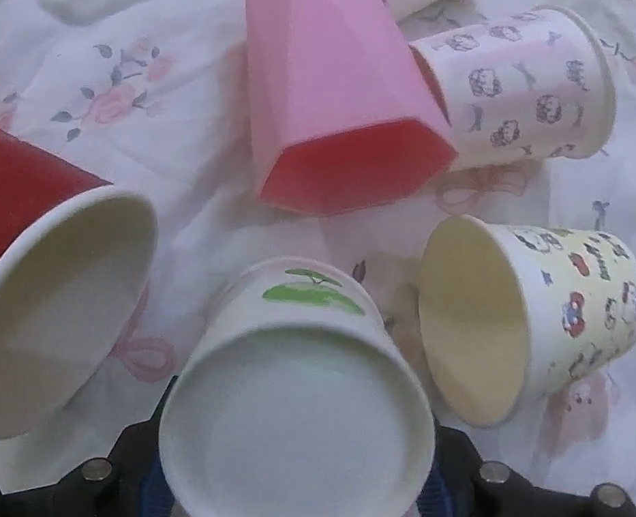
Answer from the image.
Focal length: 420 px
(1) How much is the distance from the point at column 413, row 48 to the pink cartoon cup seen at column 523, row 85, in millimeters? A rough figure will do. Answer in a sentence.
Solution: The point at column 413, row 48 and the pink cartoon cup seen at column 523, row 85 sit about 40 millimetres from each other.
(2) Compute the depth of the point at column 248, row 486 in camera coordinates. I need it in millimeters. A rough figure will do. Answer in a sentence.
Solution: The camera depth at the point at column 248, row 486 is 68 millimetres.
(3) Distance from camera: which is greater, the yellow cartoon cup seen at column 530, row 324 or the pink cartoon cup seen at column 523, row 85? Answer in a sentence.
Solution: Measured from the camera, the farther of the yellow cartoon cup seen at column 530, row 324 and the pink cartoon cup seen at column 523, row 85 is the pink cartoon cup.
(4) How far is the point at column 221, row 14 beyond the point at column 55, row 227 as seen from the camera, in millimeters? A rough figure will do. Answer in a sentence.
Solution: Behind the point at column 55, row 227, at a greater camera distance, sits the point at column 221, row 14, by 92 millimetres.
